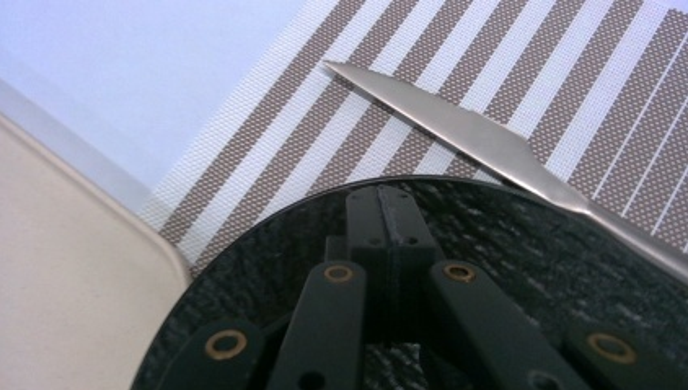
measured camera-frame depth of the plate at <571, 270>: 122 mm
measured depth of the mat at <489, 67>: 167 mm
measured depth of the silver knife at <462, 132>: 156 mm
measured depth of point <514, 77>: 165 mm
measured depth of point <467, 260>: 129 mm
